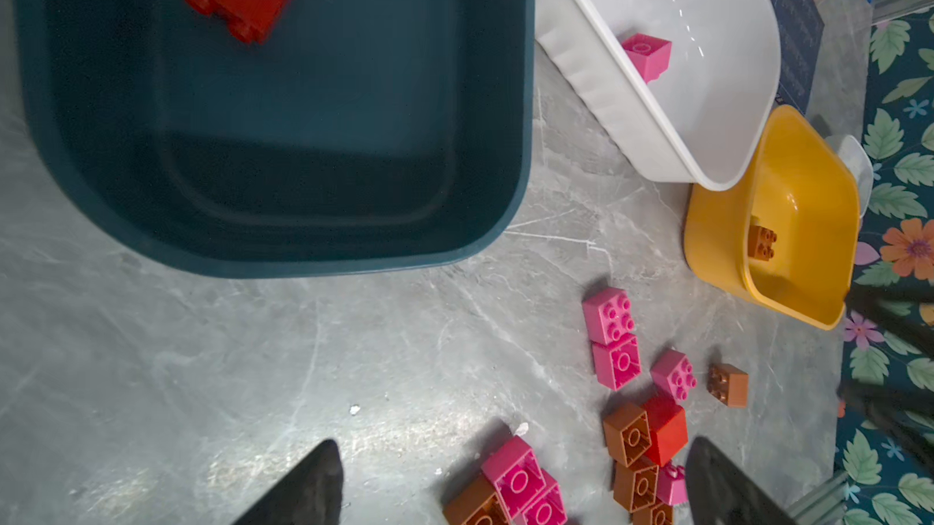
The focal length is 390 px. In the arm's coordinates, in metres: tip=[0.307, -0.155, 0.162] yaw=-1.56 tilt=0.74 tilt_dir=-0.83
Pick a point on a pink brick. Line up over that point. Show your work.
Pink brick: pixel (607, 306)
Where the gripper would land: (376, 335)
Offset right in the image ≈ 0.162 m
Offset up in the image ≈ 0.002 m
Image right, in the arm's axes = (cos(yaw), sin(yaw)) = (cos(-1.56), sin(-1.56)) = (0.011, -1.000)
Image up, in the arm's axes = (-sin(yaw), cos(yaw)) = (1.000, 0.011)
Move = offset right · image right + offset up · image up = 0.162 · (0.011, -1.000) + 0.002 · (1.000, 0.011) = (0.004, -0.162) m
Goal = tip + move = (0.307, -0.155) + (0.004, -0.162) = (0.311, -0.317) m
Distance to move = √(0.004² + (-0.162)²) = 0.162 m
Lined up before moving (within 0.02 m)? 0.162 ≥ 0.02, so no
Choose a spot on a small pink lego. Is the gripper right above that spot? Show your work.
Small pink lego: pixel (673, 374)
Where the gripper would land: (376, 335)
Offset right in the image ≈ 0.249 m
Offset up in the image ≈ -0.064 m
Image right, in the arm's axes = (cos(yaw), sin(yaw)) = (cos(-1.56), sin(-1.56)) = (0.011, -1.000)
Image up, in the arm's axes = (-sin(yaw), cos(yaw)) = (1.000, 0.011)
Move = offset right · image right + offset up · image up = 0.249 · (0.011, -1.000) + (-0.064) · (1.000, 0.011) = (-0.061, -0.250) m
Goal = tip + move = (0.307, -0.155) + (-0.061, -0.250) = (0.246, -0.405) m
Distance to move = √((-0.061)² + (-0.250)²) = 0.257 m
Lined up (within 0.02 m)? 0.257 ≥ 0.02, so no
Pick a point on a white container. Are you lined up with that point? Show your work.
White container: pixel (719, 114)
Where the gripper would land: (376, 335)
Offset right in the image ≈ 0.280 m
Offset up in the image ≈ 0.151 m
Image right, in the arm's axes = (cos(yaw), sin(yaw)) = (cos(-1.56), sin(-1.56)) = (0.011, -1.000)
Image up, in the arm's axes = (-sin(yaw), cos(yaw)) = (1.000, 0.011)
Move = offset right · image right + offset up · image up = 0.280 · (0.011, -1.000) + 0.151 · (1.000, 0.011) = (0.154, -0.278) m
Goal = tip + move = (0.307, -0.155) + (0.154, -0.278) = (0.461, -0.433) m
Distance to move = √(0.154² + (-0.278)²) = 0.318 m
Lined up (within 0.02 m)? 0.318 ≥ 0.02, so no
